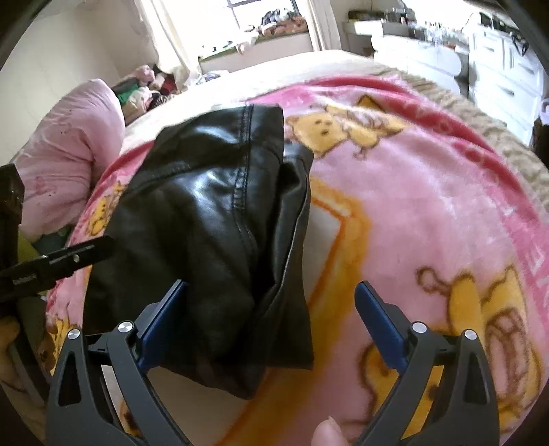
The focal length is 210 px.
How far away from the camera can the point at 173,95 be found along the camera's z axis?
1.730 m

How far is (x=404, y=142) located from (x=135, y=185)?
340 millimetres

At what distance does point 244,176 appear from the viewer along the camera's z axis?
5.65 inches

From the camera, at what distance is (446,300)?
116 millimetres

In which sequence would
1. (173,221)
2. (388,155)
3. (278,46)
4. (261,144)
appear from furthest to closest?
(278,46) → (388,155) → (261,144) → (173,221)

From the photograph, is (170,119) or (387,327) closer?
(387,327)

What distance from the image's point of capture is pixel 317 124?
1.079 ft

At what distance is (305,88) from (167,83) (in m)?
2.102

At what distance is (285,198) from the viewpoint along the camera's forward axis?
5.86 inches

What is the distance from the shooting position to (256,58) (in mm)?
1946

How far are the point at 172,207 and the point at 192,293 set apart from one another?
0.063 m

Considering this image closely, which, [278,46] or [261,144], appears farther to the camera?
[278,46]

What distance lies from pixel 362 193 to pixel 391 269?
0.091 metres

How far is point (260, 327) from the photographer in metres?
0.100

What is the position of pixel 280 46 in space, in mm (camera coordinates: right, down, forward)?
(94, -2136, 1848)

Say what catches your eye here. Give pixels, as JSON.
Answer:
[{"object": "pink quilted cover", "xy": [69, 151]}, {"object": "window", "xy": [260, 13]}]

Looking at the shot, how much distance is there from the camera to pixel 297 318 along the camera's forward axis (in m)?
0.119

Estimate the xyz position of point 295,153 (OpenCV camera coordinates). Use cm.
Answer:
(2.3, -7.1, 19.9)
